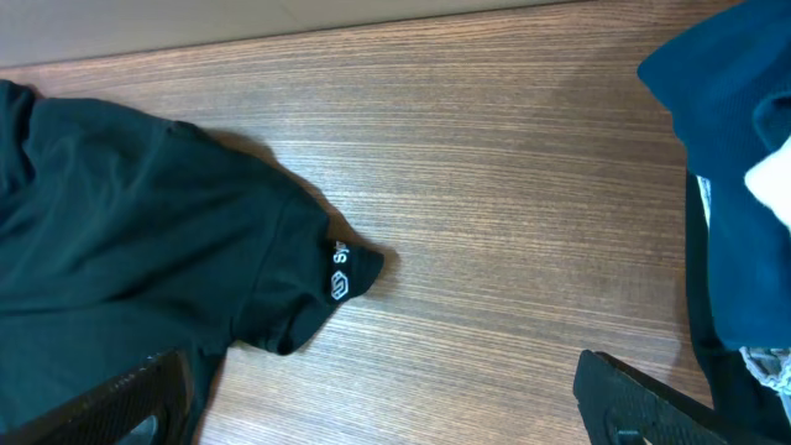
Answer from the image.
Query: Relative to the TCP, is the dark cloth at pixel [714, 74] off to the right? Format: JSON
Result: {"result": true}
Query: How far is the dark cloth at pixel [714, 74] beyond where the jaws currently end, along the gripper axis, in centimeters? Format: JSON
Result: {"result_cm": 11.1}
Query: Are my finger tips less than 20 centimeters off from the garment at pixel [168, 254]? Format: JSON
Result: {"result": false}
